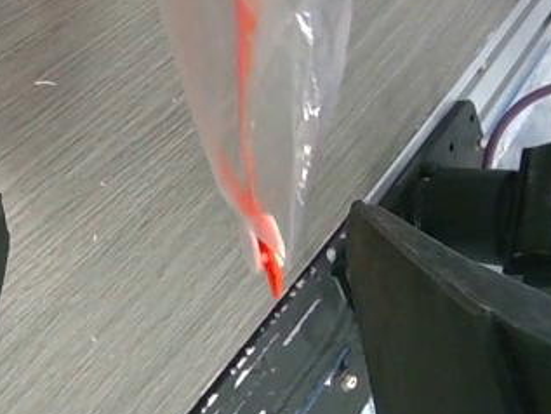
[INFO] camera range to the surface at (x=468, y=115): 53.8 cm.
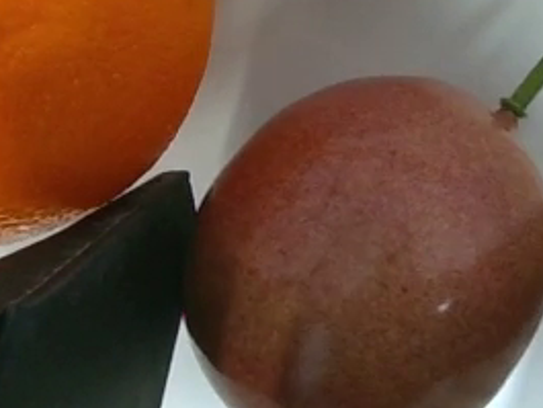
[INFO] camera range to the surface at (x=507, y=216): 12.1 cm.
